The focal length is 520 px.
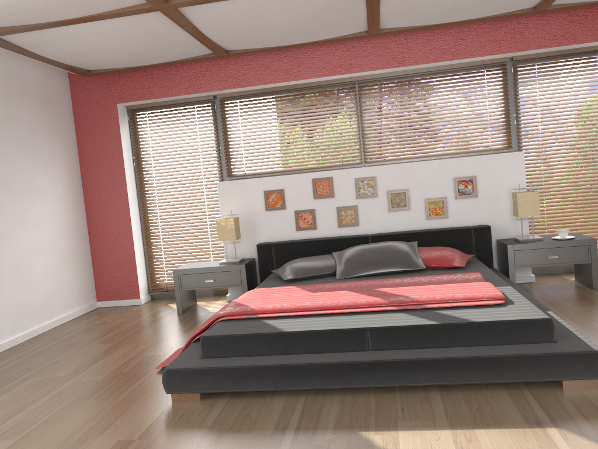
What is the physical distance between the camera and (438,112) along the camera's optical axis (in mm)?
5091

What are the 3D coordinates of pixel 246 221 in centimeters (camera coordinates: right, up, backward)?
(-52, 3, -513)

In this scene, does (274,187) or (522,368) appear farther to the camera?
(274,187)

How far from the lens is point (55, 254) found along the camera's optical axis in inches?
194

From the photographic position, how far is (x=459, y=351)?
2.57 meters

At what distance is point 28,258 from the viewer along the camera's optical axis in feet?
14.9

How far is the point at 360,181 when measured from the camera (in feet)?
16.2

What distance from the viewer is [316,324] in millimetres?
2884

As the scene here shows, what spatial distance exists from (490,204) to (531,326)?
2.37 metres

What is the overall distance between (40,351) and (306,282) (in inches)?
84.1

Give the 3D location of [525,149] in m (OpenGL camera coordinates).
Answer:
(2.16, 0.72, -4.94)

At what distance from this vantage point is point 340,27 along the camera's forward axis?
4.27 meters

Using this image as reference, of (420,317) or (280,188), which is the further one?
(280,188)

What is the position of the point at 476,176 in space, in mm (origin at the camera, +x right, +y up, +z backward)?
(1631, 438, -4765)

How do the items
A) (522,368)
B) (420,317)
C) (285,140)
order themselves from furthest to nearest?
1. (285,140)
2. (420,317)
3. (522,368)

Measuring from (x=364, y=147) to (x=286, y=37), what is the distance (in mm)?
1384

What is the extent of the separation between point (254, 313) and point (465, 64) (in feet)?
10.8

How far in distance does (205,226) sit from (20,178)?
1.81 metres

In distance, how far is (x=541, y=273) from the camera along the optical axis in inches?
199

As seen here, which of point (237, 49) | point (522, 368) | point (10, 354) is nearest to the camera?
point (522, 368)

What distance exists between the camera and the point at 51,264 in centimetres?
486

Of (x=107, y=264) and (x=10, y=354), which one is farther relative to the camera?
(x=107, y=264)

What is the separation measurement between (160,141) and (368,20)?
256 centimetres
